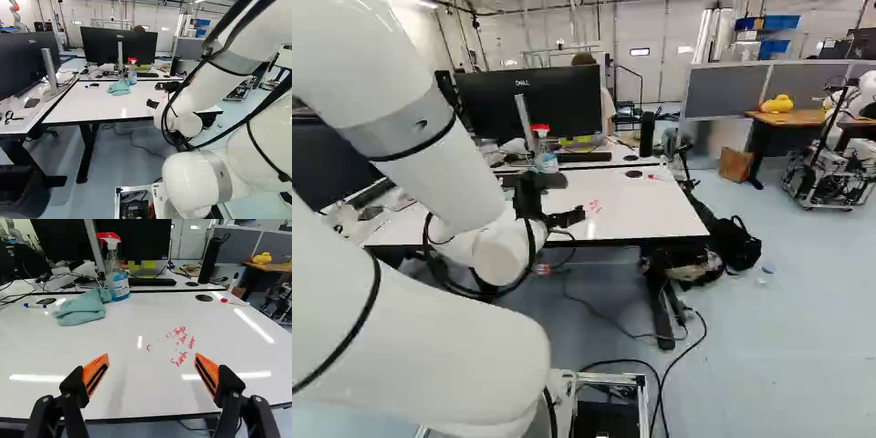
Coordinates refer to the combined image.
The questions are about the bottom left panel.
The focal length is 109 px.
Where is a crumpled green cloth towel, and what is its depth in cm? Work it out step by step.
Location: (82, 310)
Opposite edges: (57, 321), (110, 297)
Size in pixels = √((110 - 57)² + (321 - 297)²) = 58 px
True size ≈ 23.8 cm
Depth = focal length · true size / size in pixels = 109 · 23.8 / 58 = 44.7 cm
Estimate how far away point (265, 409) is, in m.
0.09
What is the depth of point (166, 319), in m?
0.42
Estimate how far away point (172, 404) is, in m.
0.20
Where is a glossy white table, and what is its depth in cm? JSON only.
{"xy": [122, 324], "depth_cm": 39.9}
